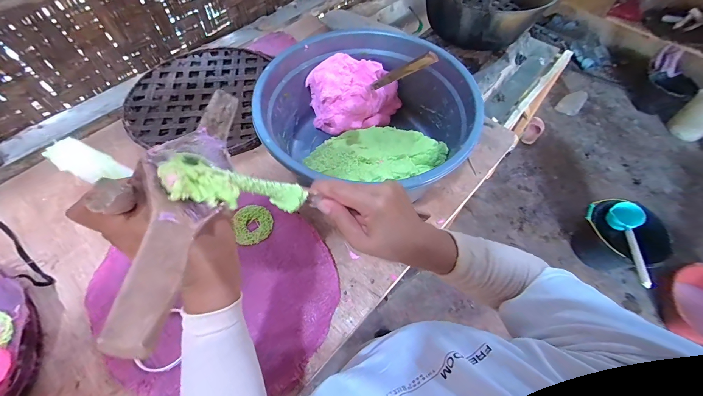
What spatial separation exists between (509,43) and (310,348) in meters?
1.185

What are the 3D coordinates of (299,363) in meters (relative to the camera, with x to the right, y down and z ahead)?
(-0.082, 0.259, 0.464)

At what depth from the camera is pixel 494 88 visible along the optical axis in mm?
1138

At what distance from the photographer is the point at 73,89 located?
30.68 inches

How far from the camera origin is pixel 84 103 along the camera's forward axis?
0.800 meters

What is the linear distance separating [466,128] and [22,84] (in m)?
1.023

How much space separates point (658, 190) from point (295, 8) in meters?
2.213

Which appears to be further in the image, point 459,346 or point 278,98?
point 278,98

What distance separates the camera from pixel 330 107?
66.4 cm

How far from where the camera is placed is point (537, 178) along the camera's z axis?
1.773 meters

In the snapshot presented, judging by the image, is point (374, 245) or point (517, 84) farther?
point (517, 84)

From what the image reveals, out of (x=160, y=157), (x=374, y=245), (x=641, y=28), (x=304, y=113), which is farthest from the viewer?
(x=641, y=28)

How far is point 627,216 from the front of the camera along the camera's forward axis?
1.338 metres

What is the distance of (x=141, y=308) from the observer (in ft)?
0.521

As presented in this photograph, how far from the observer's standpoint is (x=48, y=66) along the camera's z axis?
2.386ft

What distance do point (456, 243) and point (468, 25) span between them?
0.994 metres

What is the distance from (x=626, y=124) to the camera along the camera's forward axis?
1.980m

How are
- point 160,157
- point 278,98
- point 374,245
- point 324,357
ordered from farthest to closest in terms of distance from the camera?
point 278,98
point 324,357
point 374,245
point 160,157

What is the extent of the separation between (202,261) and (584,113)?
2.459 metres

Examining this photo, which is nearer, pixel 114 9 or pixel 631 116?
pixel 114 9

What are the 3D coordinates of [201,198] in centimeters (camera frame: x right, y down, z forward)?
(-11.2, 0.0, 22.2)

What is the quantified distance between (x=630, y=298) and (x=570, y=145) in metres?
0.911

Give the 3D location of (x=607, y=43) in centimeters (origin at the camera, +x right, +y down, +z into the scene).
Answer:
(182.0, -109.6, 211.3)
